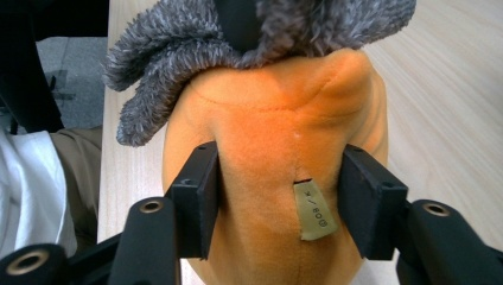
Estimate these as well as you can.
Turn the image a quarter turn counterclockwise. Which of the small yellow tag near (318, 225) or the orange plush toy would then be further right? the small yellow tag
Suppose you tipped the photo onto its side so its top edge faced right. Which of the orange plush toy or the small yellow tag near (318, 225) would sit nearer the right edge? the orange plush toy
